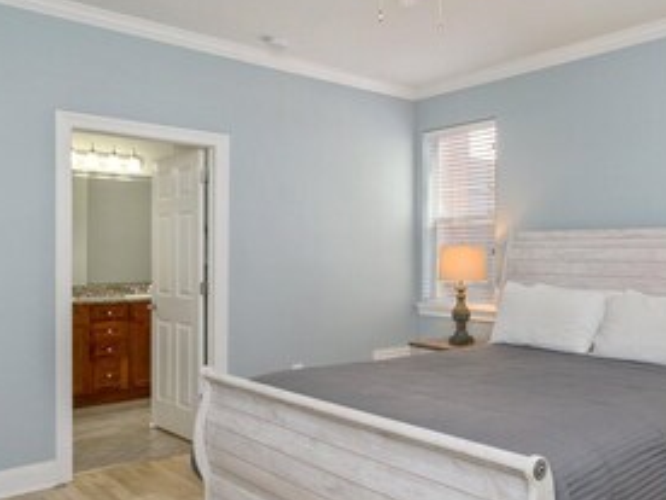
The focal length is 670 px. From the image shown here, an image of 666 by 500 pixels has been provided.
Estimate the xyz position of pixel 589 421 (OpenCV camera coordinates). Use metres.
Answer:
(0.88, 0.59, 2.15)

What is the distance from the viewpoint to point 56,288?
4303 millimetres

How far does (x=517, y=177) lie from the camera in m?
4.72

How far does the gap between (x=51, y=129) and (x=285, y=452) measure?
2.50m

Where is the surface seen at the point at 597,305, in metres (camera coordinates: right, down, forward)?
(1.52, 0.32, 3.59)

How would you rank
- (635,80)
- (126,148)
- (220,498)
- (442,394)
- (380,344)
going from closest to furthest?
(442,394) < (220,498) < (635,80) < (380,344) < (126,148)

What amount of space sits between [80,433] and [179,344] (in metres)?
0.97

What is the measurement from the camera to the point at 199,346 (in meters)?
4.92

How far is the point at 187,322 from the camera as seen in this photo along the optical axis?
5119 mm

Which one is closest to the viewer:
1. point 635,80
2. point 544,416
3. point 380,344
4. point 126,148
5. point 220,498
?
point 544,416

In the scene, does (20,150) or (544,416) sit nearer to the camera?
(544,416)

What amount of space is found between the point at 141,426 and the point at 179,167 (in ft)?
6.52

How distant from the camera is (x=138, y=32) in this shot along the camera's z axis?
451cm

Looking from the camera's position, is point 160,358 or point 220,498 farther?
point 160,358

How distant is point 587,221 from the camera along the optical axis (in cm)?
418

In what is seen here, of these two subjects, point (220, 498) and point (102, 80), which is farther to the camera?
point (102, 80)

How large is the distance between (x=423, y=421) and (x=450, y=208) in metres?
3.37

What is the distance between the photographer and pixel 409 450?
7.06 ft

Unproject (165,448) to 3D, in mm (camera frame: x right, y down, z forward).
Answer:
(-1046, 1339, 4955)

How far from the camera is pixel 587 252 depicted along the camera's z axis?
157 inches

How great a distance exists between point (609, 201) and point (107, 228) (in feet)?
16.4

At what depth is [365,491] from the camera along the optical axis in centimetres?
232

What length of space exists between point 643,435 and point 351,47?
337 cm
